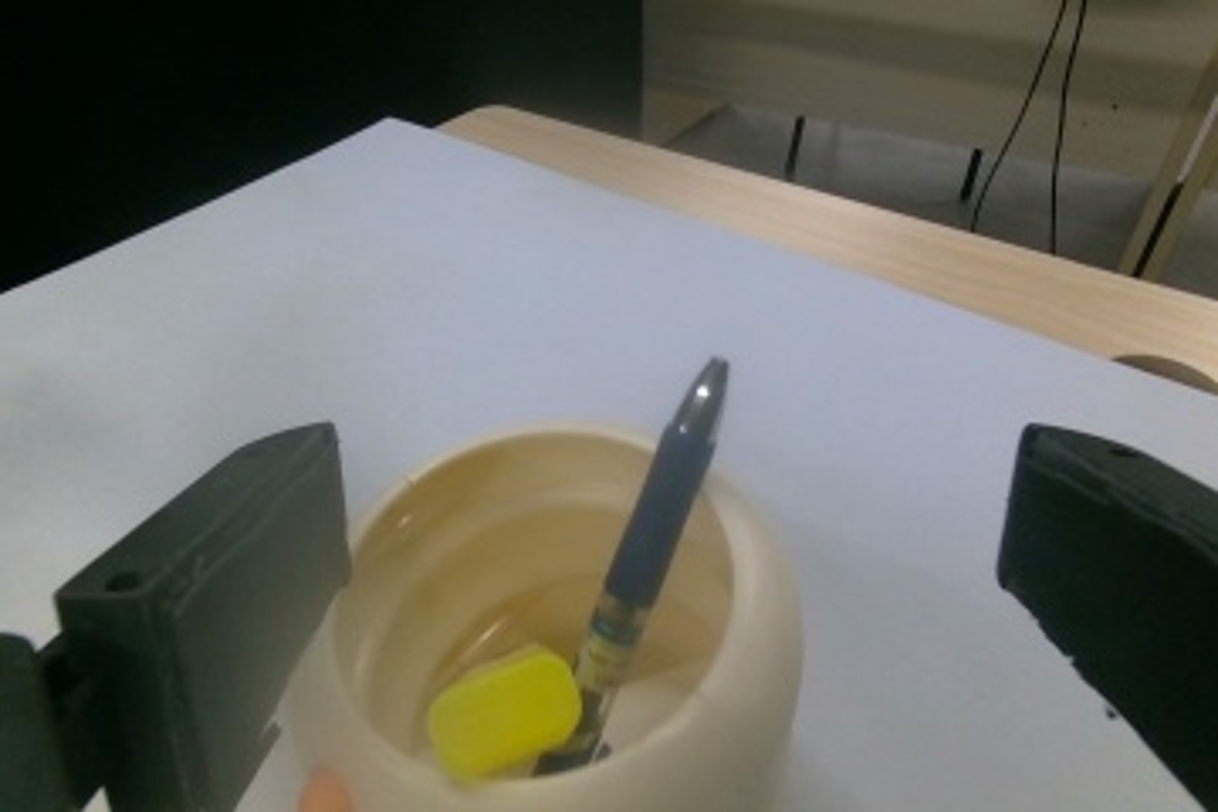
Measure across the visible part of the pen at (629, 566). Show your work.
Physical size ~ 1.1 cm
Endpoints: (612, 560), (662, 579)
Apparent size = sqrt((662 - 612)**2 + (579 - 560)**2) = 53 px
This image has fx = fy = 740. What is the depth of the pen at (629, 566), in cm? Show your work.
Depth = focal length * physical size / apparent size = 740 * 1.1 / 53 = 15.4 cm
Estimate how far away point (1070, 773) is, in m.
0.195
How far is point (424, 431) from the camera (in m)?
0.318
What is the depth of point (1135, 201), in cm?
147.5
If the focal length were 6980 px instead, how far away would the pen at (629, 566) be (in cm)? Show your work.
Depth = focal length * physical size / apparent size = 6980 * 1.1 / 53 = 144.9 cm
